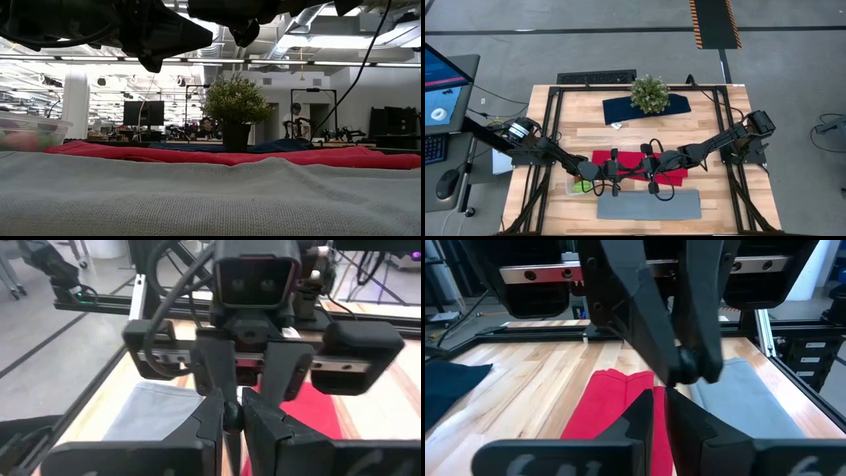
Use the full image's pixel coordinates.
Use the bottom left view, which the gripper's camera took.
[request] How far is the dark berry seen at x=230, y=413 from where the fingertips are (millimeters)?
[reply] 14 millimeters
